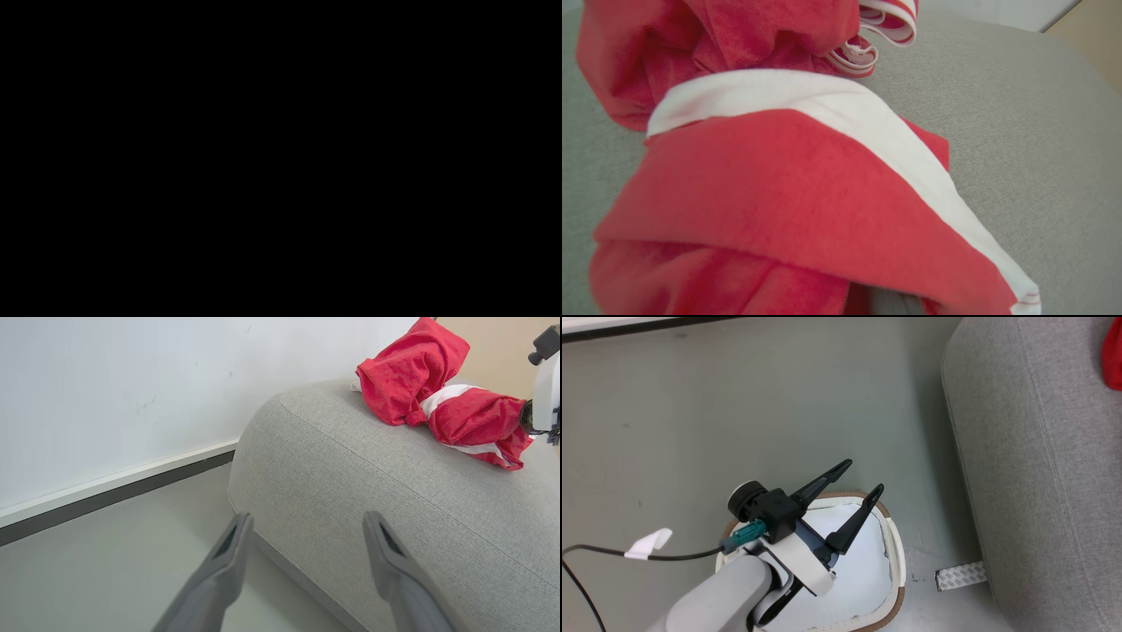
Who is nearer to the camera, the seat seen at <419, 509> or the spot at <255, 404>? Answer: the seat seen at <419, 509>
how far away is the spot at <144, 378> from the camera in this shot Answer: ~50.7 centimeters
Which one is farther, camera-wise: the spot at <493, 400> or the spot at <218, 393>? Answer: the spot at <218, 393>
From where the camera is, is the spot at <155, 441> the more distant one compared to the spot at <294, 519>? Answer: yes
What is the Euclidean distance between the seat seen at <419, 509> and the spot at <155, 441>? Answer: ~52.5 centimeters
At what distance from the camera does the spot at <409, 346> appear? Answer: ~41.5 centimeters
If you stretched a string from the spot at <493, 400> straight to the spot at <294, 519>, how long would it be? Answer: ~31.8 centimeters
